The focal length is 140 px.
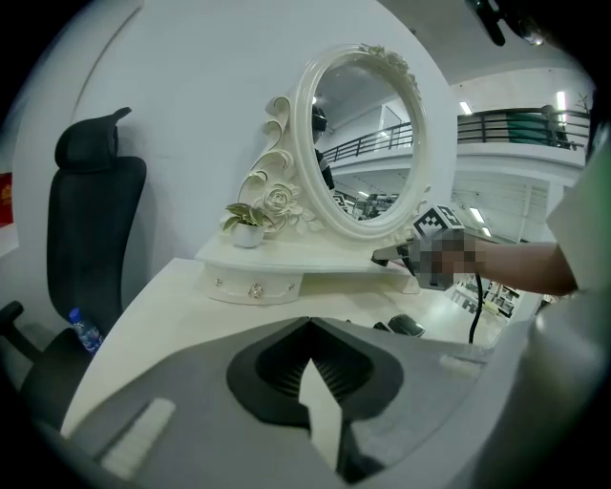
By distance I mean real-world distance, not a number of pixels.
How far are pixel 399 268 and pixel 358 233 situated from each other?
0.538 ft

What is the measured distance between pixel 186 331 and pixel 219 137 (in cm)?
43.4

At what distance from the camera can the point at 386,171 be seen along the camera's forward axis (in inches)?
133.19

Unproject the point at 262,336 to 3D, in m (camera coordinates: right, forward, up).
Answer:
(-0.026, 0.075, -0.054)

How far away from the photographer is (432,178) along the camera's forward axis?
0.456m

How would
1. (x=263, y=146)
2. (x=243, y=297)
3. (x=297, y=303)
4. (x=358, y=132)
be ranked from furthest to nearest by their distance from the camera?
(x=358, y=132), (x=263, y=146), (x=297, y=303), (x=243, y=297)

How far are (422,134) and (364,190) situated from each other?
13.969ft

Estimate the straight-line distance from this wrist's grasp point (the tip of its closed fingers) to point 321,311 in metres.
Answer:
0.182

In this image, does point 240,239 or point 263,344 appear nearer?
point 263,344

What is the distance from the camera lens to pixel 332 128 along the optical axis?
4.743 m

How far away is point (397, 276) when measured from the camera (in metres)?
0.458

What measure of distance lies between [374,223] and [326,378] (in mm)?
432

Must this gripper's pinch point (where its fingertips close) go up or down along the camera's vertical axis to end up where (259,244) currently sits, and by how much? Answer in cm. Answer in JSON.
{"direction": "up", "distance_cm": 5.7}

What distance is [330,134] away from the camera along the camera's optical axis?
16.105 feet

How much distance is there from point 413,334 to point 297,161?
0.429m

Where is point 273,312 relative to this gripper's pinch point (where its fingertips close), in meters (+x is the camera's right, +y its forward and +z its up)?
(-0.067, 0.129, -0.066)

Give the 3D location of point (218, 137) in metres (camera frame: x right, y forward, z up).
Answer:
(-0.233, 0.290, 0.286)

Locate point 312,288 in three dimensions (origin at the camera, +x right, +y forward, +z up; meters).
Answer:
(0.014, 0.348, -0.107)

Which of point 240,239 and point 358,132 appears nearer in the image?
point 240,239

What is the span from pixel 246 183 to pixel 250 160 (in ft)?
0.376

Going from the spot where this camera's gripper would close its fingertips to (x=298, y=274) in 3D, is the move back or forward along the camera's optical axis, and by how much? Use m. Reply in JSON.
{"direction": "forward", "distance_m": 0.151}

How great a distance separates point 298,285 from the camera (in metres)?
0.271

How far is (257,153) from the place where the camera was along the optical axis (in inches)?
13.09

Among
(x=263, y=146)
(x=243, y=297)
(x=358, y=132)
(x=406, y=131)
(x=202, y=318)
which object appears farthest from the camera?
(x=358, y=132)

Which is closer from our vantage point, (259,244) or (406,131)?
(259,244)

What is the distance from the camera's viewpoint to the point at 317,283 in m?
0.381

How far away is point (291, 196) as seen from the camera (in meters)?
0.313
